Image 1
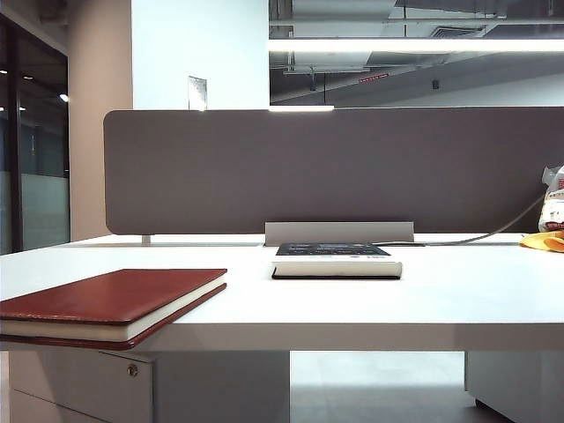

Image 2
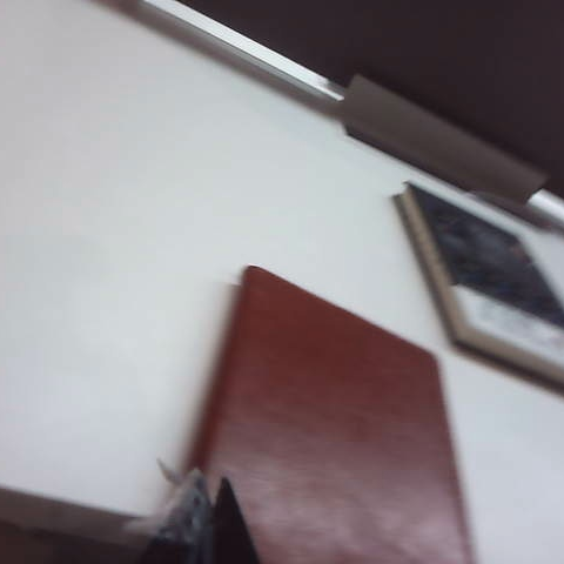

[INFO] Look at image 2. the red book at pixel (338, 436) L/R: Right.
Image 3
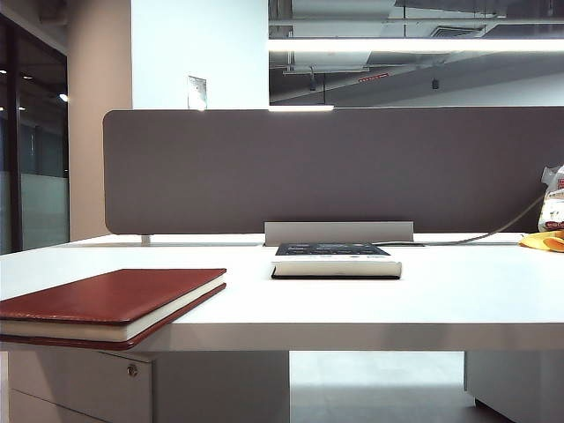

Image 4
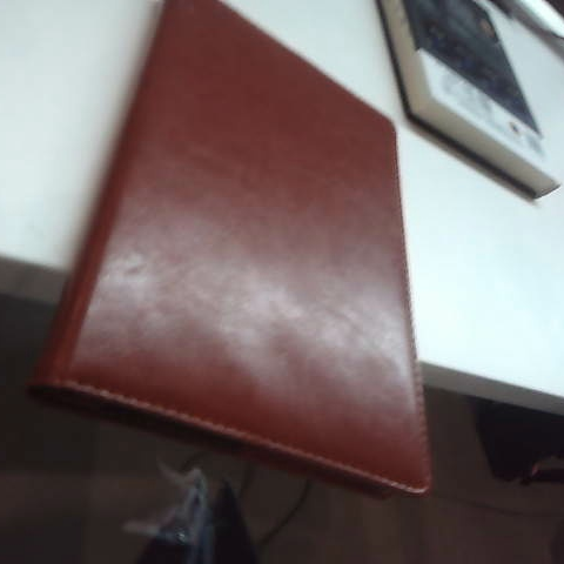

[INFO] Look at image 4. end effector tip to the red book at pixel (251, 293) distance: 10.1 centimetres.
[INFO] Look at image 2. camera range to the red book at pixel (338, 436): 26.8 centimetres.
